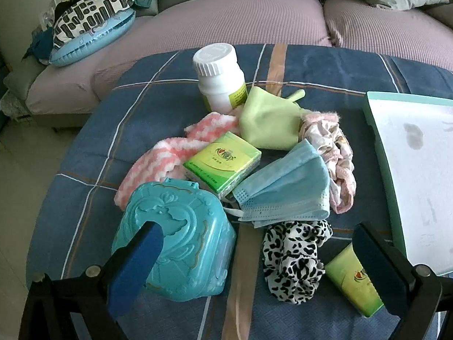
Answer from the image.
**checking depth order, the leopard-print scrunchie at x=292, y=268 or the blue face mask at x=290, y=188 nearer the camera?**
It looks like the leopard-print scrunchie is nearer.

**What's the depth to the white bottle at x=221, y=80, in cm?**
The camera is 23.5 cm from the white bottle at x=221, y=80.

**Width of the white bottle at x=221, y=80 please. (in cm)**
Just about 5.3 cm.

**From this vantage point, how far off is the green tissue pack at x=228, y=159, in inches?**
I'd estimate 7.9 in.

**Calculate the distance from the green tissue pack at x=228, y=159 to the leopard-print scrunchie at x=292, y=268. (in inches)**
About 4.3 in.

